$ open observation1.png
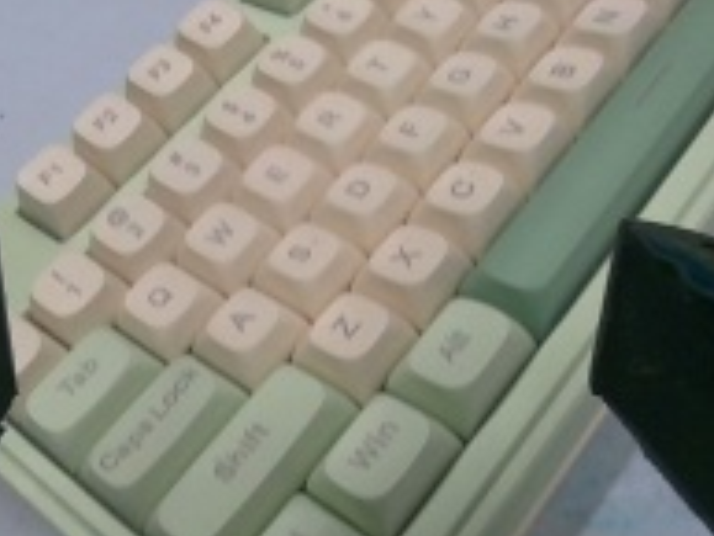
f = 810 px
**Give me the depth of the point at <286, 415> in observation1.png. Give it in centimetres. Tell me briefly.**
Around 14.0 cm.

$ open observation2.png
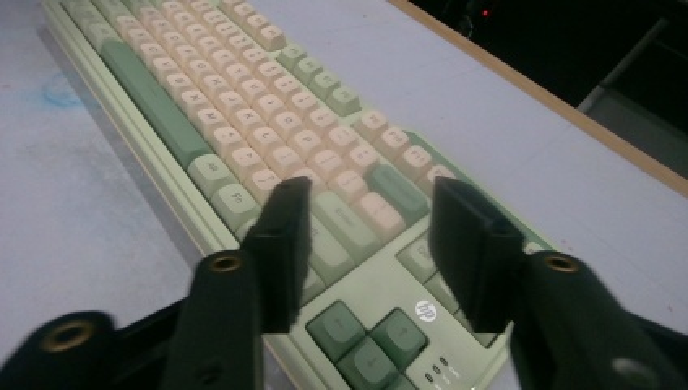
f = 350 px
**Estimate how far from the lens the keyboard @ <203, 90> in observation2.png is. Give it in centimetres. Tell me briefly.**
22.1 cm, roughly.

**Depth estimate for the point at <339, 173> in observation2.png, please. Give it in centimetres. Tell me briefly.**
19.9 cm or so.

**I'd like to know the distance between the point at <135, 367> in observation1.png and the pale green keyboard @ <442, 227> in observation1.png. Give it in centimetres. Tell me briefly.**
6.6 cm

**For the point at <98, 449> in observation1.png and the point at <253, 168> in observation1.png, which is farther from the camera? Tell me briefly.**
The point at <253, 168> in observation1.png is the more distant one.

